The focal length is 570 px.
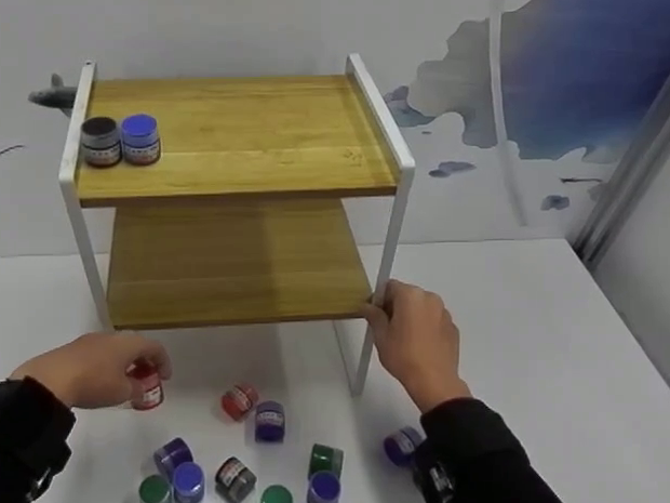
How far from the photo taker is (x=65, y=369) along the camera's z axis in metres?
0.417

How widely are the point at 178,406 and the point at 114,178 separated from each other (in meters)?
0.336

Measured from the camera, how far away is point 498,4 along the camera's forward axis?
702mm

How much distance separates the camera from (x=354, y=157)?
52.8 cm

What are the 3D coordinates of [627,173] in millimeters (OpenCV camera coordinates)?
(414, -115, 914)

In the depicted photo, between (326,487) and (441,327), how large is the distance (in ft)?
0.722

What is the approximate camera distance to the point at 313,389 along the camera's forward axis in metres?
0.745

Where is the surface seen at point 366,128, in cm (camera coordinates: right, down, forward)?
(2.9, -12.0, 56.9)

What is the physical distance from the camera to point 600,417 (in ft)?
2.490

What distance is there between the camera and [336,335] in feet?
2.658

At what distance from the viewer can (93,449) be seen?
0.636 meters

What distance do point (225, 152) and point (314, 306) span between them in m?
0.203

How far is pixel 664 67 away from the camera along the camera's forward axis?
32.14 inches

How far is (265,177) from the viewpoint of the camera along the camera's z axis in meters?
0.493

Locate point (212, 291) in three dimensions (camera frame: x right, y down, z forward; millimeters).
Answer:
(-135, 44, 619)

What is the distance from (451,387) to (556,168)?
1.708 feet

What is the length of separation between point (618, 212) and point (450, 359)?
54.1 centimetres
